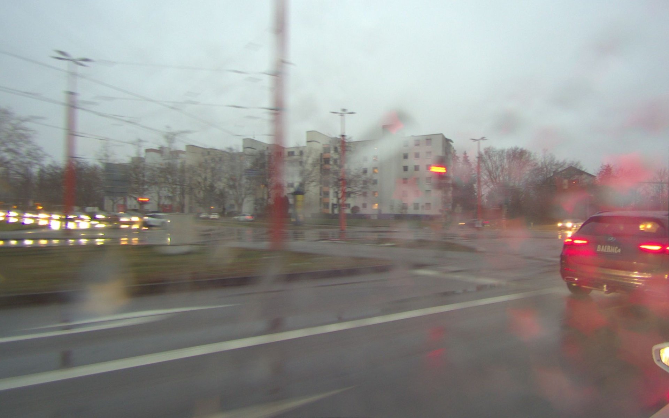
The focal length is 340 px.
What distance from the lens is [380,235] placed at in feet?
65.3

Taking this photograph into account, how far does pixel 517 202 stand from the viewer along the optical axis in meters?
67.6

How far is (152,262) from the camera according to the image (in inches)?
339

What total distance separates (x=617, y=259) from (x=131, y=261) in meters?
10.7

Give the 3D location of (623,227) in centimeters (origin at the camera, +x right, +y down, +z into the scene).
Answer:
(389, 21, 467)

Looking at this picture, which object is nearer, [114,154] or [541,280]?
[541,280]

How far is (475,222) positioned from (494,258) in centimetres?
3982

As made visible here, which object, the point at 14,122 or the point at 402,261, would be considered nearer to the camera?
the point at 402,261

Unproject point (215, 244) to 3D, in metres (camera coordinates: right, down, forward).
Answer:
(-5.68, 1.49, 16.01)

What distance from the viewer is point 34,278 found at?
6.36 meters

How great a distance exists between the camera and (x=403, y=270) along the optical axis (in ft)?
28.9

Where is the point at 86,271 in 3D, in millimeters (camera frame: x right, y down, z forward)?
(-5238, 1211, 7186)

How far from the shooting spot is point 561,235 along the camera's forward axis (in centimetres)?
560

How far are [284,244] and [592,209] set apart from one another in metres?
9.92

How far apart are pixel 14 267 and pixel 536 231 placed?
437 inches

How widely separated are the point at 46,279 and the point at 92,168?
251ft

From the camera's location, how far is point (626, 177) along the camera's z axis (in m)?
5.04

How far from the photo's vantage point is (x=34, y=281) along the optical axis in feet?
19.2

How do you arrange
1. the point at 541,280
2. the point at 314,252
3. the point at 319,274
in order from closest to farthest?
the point at 541,280 → the point at 319,274 → the point at 314,252

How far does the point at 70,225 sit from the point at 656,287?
3163 cm

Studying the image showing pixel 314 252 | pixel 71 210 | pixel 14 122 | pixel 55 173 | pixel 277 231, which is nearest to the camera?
pixel 314 252

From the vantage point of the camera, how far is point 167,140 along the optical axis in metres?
50.3
